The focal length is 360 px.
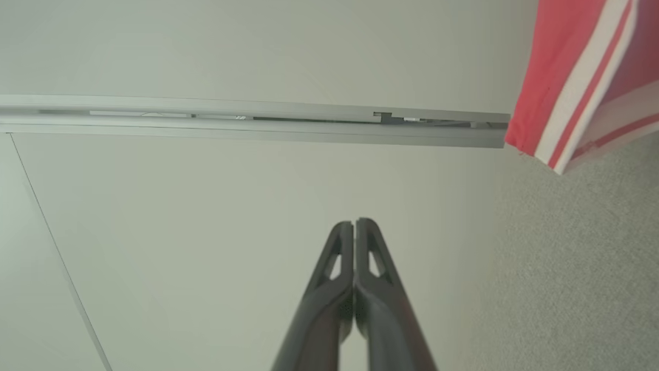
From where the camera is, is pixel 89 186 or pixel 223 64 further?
pixel 89 186

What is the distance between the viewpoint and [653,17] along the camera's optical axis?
115mm

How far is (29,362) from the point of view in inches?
47.39

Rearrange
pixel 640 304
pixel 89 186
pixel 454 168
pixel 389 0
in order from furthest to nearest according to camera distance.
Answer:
pixel 89 186, pixel 454 168, pixel 389 0, pixel 640 304

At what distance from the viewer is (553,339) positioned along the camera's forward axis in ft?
0.801

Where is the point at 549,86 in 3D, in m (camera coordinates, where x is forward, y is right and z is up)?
(0.160, 0.100, 0.045)

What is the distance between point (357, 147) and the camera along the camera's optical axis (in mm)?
731

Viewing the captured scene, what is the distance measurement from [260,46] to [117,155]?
0.413 meters

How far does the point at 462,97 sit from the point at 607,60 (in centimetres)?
56.0

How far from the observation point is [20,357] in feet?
3.935

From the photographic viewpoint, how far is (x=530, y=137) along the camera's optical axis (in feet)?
0.561

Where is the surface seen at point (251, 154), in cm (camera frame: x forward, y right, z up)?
(77.5, -16.2, 6.4)

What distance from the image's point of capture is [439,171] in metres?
0.725

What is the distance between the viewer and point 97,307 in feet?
3.444

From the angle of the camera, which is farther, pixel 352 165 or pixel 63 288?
pixel 63 288

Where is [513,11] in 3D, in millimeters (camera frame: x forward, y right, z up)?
(586, 304, 288)

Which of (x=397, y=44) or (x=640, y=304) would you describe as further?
(x=397, y=44)

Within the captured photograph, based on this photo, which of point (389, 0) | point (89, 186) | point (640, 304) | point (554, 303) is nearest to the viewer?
point (640, 304)

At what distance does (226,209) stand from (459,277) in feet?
1.855

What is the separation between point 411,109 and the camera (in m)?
0.688

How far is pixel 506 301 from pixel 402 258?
19.20 inches

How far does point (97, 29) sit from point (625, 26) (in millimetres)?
835

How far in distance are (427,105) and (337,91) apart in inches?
6.78
